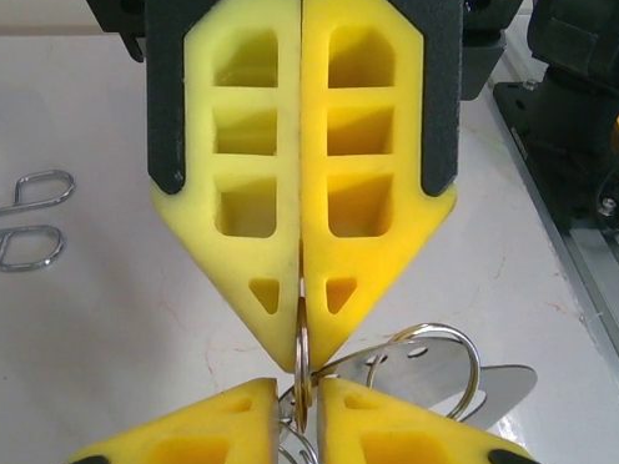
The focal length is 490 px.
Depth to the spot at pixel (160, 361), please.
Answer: 282 mm
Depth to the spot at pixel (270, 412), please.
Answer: 79 mm
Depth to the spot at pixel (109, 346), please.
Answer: 289 mm
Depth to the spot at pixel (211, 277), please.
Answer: 79 mm
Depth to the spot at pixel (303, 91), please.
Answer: 78 mm
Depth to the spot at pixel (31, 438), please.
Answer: 250 mm
